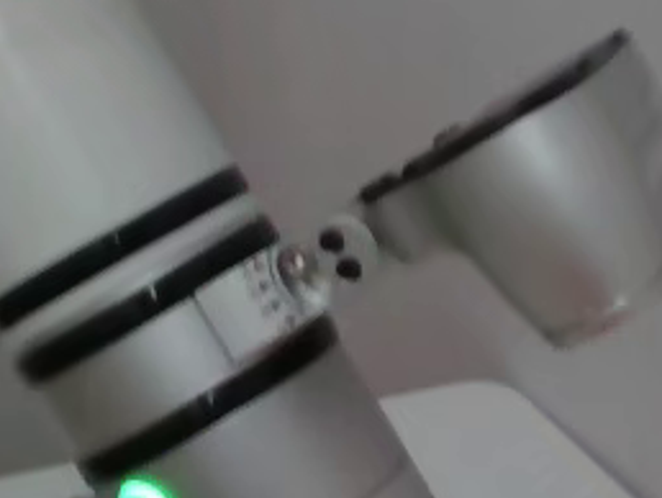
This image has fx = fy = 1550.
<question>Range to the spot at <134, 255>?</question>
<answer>0.335 metres.</answer>
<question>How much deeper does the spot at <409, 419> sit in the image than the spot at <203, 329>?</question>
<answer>0.531 metres.</answer>
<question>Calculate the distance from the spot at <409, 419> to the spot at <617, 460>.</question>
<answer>0.133 metres.</answer>
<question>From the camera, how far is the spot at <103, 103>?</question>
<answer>0.342 metres.</answer>
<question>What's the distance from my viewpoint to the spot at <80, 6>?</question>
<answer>0.351 metres.</answer>
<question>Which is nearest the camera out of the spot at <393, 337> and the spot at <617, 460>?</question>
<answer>The spot at <617, 460>.</answer>
